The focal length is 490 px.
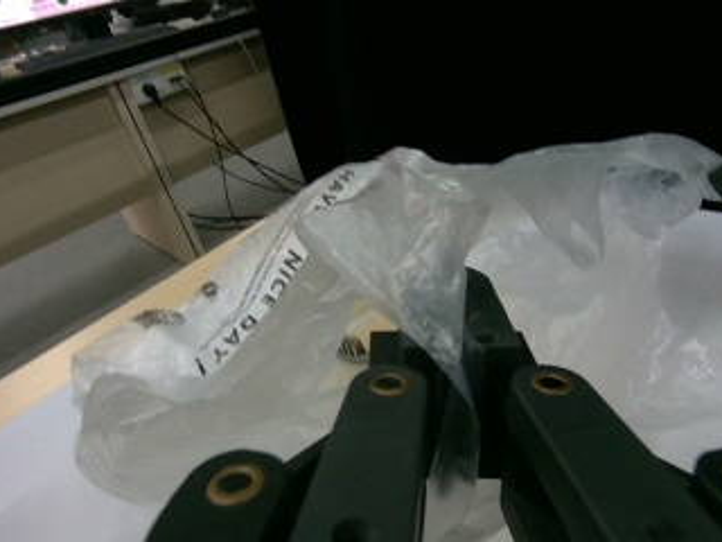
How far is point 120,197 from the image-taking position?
5.236ft

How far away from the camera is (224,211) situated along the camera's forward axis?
7.006ft

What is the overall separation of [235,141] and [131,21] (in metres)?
0.519

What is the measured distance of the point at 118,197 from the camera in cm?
158.8

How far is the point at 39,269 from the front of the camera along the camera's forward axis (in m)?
2.114

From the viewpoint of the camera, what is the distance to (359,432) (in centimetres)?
6.3

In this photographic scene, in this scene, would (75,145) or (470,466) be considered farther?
(75,145)

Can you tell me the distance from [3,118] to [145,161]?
36.9 centimetres

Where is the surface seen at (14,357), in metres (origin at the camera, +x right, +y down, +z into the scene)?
(-1.105, 0.279, 1.648)

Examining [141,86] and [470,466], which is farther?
[141,86]

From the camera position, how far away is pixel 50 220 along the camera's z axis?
147.7 centimetres

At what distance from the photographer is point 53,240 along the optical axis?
1.499 m

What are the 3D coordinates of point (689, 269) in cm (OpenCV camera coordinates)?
(26.2, -0.1, 37.0)

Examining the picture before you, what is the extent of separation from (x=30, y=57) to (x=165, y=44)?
0.652 metres

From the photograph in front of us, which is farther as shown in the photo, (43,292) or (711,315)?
(43,292)

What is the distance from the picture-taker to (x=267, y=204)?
2.111 metres
